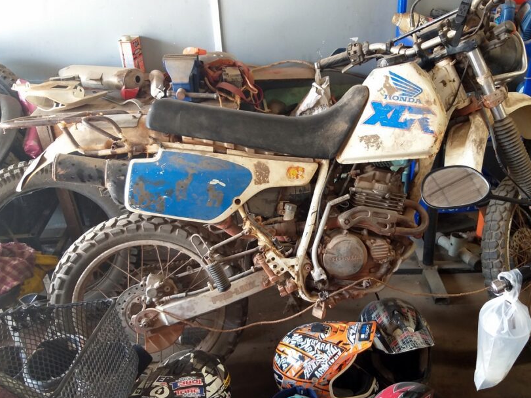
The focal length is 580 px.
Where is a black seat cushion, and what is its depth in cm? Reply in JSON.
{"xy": [263, 125], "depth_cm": 176.0}
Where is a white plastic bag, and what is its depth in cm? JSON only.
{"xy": [501, 333], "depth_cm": 142.6}
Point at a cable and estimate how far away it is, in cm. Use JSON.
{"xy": [310, 307], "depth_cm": 201.8}
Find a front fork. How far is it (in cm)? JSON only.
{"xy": [507, 131], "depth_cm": 180.5}
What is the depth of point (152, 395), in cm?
178.8
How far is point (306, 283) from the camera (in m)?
1.98
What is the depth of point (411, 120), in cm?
172.3
